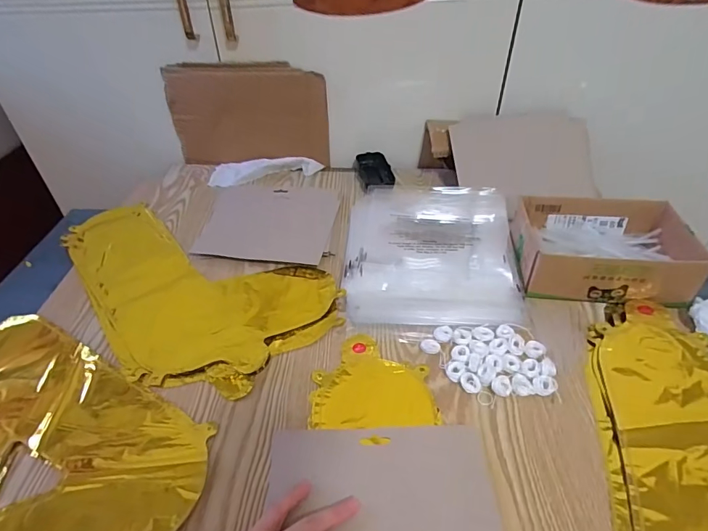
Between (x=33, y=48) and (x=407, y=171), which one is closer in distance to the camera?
(x=407, y=171)

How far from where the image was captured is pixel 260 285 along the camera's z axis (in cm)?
56.1

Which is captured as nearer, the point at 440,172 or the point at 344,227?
the point at 344,227

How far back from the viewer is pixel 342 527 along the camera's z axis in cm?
33.9

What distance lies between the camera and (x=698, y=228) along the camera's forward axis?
91.9 centimetres

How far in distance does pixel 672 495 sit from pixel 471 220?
1.260ft

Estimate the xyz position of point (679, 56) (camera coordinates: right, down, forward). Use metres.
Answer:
(0.621, -0.402, 0.859)

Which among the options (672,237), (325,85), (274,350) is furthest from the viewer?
(325,85)

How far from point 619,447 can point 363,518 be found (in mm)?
242

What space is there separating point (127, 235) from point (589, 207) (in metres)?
0.676

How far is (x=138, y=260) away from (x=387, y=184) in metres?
0.411

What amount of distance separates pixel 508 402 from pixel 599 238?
0.281 m

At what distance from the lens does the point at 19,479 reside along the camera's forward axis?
14.56 inches

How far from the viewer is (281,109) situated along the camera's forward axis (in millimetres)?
751

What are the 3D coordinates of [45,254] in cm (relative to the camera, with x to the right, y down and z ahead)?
(-49.5, -1.7, 65.0)

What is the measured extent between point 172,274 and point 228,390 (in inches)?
8.63

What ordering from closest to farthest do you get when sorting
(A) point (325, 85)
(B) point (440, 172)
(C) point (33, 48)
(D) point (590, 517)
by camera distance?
(D) point (590, 517) < (A) point (325, 85) < (B) point (440, 172) < (C) point (33, 48)

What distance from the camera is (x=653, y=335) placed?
48.2 centimetres

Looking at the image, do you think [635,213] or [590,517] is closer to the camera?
[590,517]

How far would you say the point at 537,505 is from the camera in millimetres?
364

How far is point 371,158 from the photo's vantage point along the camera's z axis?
795mm

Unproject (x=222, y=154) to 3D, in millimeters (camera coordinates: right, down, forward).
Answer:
(-259, -217, 815)

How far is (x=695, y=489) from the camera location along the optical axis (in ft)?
1.210
